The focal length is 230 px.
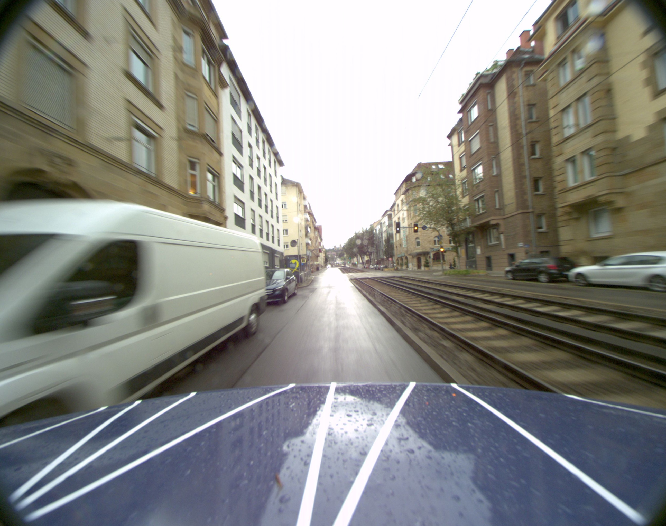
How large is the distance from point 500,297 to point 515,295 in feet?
5.83

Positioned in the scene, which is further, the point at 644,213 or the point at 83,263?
the point at 644,213

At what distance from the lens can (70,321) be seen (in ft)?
5.48

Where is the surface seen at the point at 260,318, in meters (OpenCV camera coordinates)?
(-1.92, 1.36, 6.04)

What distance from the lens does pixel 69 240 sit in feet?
6.89

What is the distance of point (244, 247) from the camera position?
17.8ft

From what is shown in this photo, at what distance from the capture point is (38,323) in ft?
5.36

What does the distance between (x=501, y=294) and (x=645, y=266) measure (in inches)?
187

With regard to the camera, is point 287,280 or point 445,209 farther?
point 445,209

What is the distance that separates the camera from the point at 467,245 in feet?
94.4

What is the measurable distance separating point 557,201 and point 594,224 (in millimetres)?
2788

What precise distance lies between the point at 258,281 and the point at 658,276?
44.6 ft

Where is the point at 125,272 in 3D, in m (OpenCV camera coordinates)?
(-2.42, 0.08, 2.70)

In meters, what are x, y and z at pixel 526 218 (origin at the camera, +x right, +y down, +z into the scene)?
(16.32, -4.02, 19.89)

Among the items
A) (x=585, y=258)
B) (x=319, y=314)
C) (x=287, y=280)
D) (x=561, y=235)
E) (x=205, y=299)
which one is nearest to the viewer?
(x=205, y=299)

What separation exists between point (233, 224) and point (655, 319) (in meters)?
19.0

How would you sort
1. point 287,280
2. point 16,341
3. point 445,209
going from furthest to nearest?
point 445,209
point 287,280
point 16,341

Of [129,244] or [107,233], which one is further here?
[129,244]

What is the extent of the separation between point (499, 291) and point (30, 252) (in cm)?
1644

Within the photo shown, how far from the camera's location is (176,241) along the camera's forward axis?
125 inches

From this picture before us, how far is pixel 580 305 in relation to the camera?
28.2 ft

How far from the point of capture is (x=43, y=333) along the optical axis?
162 centimetres

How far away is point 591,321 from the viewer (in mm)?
6237
